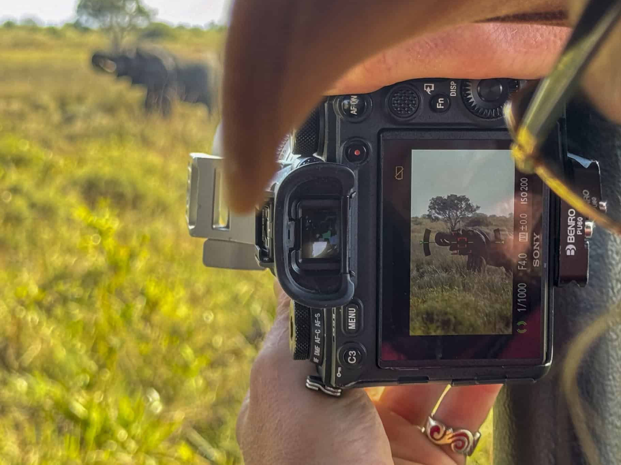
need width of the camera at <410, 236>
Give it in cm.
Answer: 12.7
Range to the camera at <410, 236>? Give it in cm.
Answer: 36.3
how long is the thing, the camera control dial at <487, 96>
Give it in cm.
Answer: 1.8
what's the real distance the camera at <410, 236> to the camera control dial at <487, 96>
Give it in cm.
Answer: 5.0
